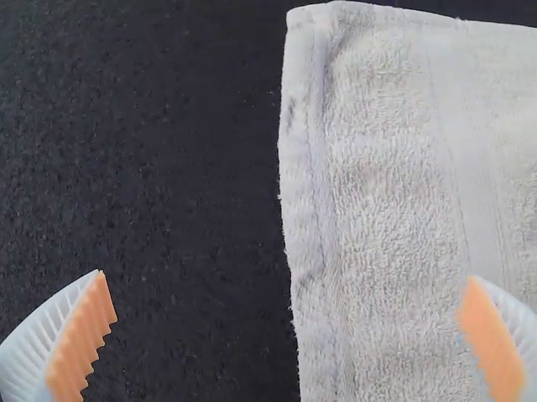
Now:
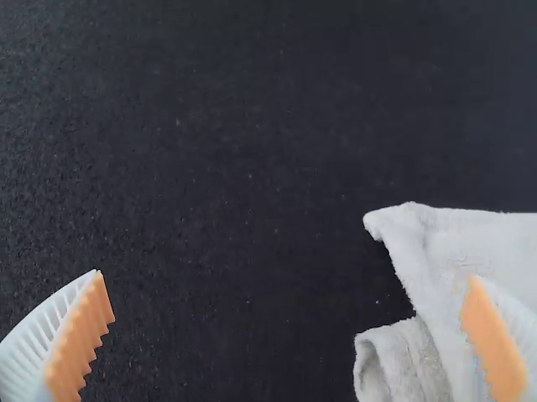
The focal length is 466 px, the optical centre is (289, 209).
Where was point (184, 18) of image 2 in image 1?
[166, 79]
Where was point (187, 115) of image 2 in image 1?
[177, 252]
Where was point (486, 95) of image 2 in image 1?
out of view
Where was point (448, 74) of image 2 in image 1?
out of view
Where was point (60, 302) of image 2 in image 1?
on the gripper
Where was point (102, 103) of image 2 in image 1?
[70, 237]
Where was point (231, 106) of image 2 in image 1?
[236, 233]
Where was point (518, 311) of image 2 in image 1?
on the gripper
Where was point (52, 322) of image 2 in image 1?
on the gripper
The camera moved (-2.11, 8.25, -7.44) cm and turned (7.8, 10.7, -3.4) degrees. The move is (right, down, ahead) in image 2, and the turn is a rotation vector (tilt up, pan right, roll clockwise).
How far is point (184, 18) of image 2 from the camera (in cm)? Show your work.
In image 1: (166, 79)
Lens distortion: too large to triangulate
Depth: about 25.8 cm
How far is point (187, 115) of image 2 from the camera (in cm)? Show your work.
In image 1: (177, 252)
Lens distortion: small
With the camera's turn undone = (177, 252) rotated by (-7.8, -10.7, 3.4) degrees = (71, 312)
Shift in y = 312 - 115 = 197 px
Pixels from centre = 312 - 209 = 103 px
Depth = (focal length * move down - pixels from centre * move ahead) / shift = (466 * 8.25 - 103 * (-7.44)) / 197 = (3844.5 - (-766.32)) / 197 = 4610.82 / 197 = 23.4 cm
